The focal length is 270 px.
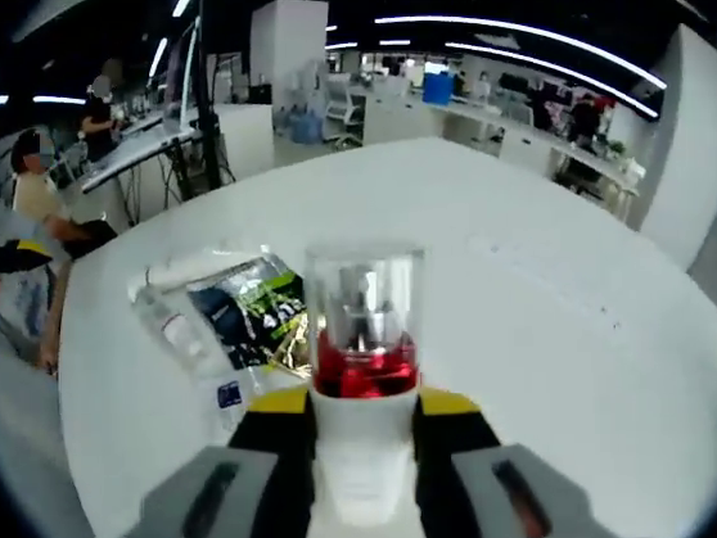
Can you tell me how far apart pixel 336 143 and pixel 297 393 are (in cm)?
357.0

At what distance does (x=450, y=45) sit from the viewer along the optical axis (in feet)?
12.19

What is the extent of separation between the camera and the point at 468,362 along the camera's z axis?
220 millimetres

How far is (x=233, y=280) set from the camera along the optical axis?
28.6cm

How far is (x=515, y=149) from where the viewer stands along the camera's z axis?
1.68m

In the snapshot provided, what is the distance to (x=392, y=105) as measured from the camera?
232.5 centimetres

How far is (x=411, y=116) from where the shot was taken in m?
2.25

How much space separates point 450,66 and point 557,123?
2.53 meters

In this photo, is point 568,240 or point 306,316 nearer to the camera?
point 306,316

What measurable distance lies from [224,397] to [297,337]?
0.09 m

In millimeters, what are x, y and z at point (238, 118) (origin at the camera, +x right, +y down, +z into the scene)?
(-863, -1066, 1560)

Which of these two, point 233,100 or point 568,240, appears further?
point 233,100

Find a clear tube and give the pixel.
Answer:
(166, 326)

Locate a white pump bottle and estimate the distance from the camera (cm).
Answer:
(362, 456), 8.1 cm

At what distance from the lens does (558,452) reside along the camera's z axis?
0.455 feet

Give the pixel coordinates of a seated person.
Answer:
(37, 206)

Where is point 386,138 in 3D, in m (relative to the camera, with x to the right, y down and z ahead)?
(0.281, -1.371, 2.567)

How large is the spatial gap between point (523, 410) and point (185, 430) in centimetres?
28.5

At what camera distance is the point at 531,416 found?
171 millimetres

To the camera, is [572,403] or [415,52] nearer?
[572,403]
